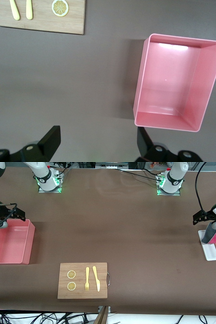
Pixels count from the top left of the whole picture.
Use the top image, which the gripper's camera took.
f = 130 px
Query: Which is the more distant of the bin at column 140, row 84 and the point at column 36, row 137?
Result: The more distant is the point at column 36, row 137.
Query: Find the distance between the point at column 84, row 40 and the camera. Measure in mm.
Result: 500 millimetres.
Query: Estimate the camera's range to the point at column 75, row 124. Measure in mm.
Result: Looks like 588 millimetres.
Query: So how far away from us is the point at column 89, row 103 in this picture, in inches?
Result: It's roughly 22.1 inches from the lens.
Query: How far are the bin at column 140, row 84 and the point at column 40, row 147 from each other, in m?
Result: Straight line: 0.395 metres.
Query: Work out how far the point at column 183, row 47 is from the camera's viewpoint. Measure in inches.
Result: The point at column 183, row 47 sits about 19.6 inches away.
